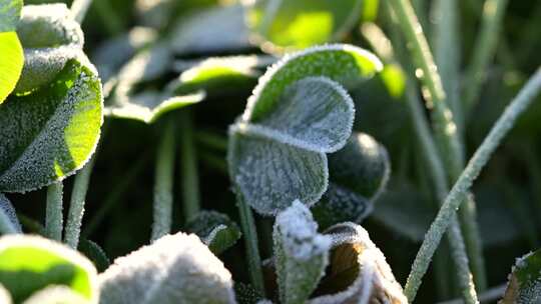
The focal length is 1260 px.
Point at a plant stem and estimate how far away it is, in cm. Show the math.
Location: (164, 183)
Endpoints: (159, 237), (169, 120)
Size in pixels = √((169 − 159)² + (237 − 120)²) = 117 px
Real size ≈ 1.5 cm
Distance from the camera = focal length × real size / size in pixels = 1260 × 1.5 / 117 = 16.2 cm
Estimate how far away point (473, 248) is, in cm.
16.3
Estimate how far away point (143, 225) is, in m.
0.172
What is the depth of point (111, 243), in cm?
16.6
